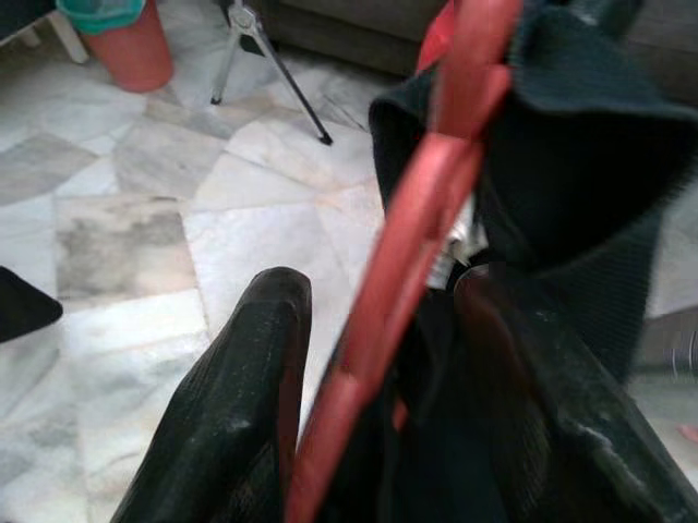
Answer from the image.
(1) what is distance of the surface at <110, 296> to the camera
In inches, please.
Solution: Close to 39.7in.
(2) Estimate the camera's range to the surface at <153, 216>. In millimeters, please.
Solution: 1131mm, roughly.
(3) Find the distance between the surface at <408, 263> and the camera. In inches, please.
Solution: The surface at <408, 263> sits about 3.5in away.
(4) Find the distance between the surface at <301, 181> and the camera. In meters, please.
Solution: 1.183m from the camera.
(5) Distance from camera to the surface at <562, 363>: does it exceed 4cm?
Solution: Yes.
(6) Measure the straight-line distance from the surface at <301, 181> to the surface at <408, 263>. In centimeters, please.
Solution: 112.4cm or so.
